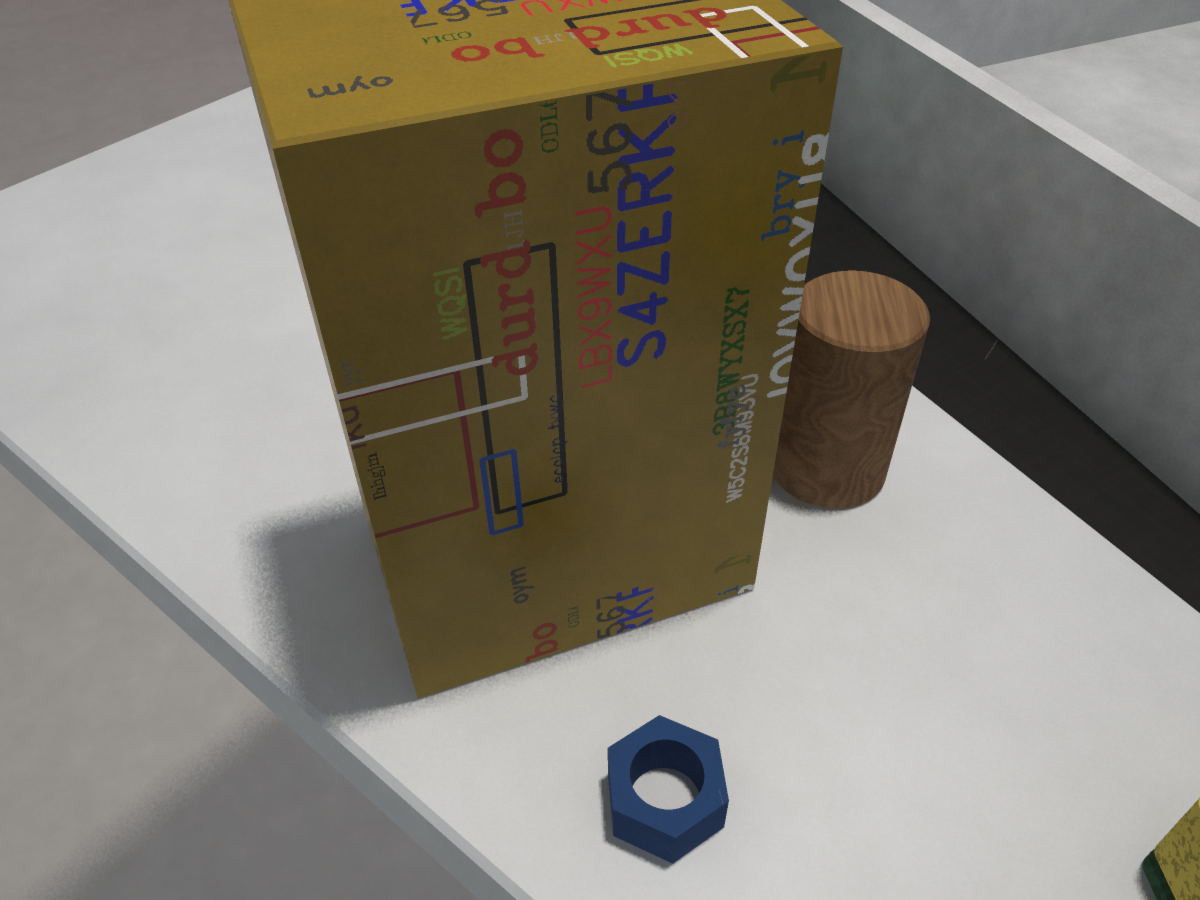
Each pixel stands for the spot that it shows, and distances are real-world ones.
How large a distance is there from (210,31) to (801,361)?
3086 mm

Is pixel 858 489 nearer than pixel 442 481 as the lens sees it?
No

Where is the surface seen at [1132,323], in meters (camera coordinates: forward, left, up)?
(0.295, -0.160, 0.038)

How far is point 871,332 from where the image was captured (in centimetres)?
25.6

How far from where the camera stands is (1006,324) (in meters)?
0.346

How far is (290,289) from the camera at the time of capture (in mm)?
378

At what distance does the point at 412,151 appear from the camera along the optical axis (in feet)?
0.498

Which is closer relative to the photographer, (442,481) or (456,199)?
(456,199)

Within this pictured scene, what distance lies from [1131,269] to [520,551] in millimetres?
201

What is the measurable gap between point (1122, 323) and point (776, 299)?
0.156 meters

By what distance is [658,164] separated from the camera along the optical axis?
0.170 meters

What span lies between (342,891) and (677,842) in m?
1.032

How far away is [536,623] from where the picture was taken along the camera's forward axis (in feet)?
0.809

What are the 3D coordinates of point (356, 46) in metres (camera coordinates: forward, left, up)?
(0.167, 0.042, 0.069)

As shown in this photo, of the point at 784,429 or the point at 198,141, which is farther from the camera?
the point at 198,141

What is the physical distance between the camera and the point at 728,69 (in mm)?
162

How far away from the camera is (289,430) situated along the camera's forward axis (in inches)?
12.68

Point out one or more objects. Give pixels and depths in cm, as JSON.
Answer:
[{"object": "cylinder", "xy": [848, 386], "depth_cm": 26.1}, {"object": "nut", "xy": [682, 757], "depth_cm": 23.0}]
